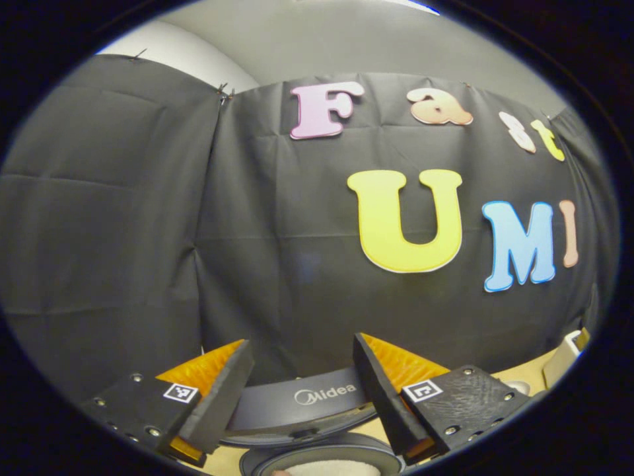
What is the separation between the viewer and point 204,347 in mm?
615

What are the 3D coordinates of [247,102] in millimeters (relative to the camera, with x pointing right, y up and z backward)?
(-327, 759, -794)

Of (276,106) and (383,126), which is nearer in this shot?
(383,126)

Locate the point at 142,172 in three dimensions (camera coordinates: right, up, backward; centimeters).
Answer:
(-55.4, 24.6, -47.5)

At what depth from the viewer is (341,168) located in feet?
2.19

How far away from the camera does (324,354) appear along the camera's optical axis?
1.921 feet

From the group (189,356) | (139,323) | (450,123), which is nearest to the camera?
(139,323)

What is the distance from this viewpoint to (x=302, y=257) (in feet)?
2.08

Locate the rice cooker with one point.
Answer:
[302,403]

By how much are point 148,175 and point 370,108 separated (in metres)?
0.86

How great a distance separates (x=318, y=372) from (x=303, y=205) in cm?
64.4

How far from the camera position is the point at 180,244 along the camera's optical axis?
0.60 m

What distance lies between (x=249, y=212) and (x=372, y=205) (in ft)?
1.32

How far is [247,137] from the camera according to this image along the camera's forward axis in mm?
752

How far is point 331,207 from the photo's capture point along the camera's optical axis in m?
0.65

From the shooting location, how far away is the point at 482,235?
1.757 ft

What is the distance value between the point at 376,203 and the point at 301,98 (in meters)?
0.64

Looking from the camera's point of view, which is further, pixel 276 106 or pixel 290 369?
pixel 276 106
